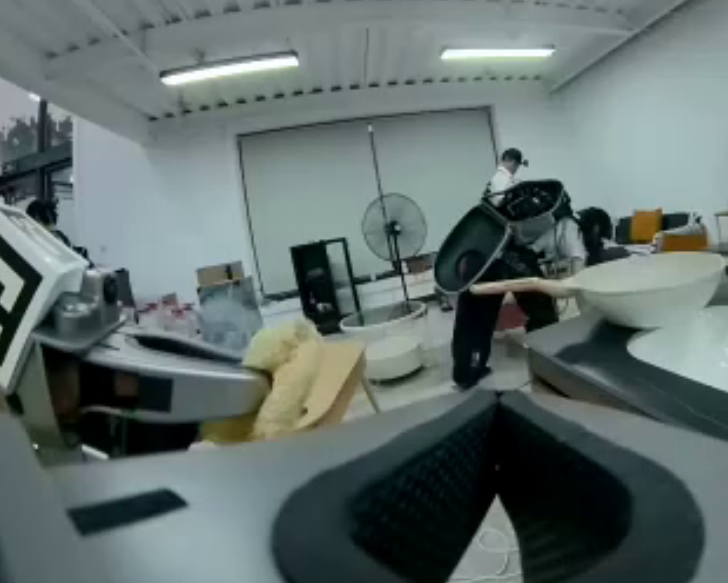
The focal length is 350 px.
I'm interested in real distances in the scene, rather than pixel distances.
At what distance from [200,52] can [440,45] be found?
243.9 centimetres

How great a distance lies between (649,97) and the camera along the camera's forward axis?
2488mm

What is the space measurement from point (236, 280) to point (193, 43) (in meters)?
2.74

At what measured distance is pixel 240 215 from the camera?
4.74 meters

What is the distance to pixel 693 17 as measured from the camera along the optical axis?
1623mm

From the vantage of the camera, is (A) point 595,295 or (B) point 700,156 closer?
(A) point 595,295

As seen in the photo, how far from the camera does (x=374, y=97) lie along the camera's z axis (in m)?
4.46

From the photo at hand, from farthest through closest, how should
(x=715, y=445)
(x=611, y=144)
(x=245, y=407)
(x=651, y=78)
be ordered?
1. (x=611, y=144)
2. (x=651, y=78)
3. (x=245, y=407)
4. (x=715, y=445)

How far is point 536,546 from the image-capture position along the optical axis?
86mm

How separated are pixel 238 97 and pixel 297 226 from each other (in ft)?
5.95

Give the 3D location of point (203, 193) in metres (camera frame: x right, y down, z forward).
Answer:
(-2.143, -1.175, 4.692)

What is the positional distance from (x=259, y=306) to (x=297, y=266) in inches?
37.02

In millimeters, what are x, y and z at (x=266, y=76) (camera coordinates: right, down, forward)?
(-1268, -2359, 3801)

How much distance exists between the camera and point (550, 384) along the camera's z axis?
571 mm

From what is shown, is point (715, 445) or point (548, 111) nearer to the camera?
point (715, 445)

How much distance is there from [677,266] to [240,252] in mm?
4859

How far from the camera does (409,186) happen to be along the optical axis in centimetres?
467.5

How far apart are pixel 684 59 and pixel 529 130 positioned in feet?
7.96

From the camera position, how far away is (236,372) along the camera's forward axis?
9.00 inches

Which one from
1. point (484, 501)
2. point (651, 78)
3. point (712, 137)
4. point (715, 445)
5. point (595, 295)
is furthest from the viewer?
point (651, 78)

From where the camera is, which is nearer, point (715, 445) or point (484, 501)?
point (715, 445)

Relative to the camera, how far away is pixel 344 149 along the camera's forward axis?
4645 millimetres

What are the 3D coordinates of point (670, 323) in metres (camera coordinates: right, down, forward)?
(0.511, 0.080, 0.462)
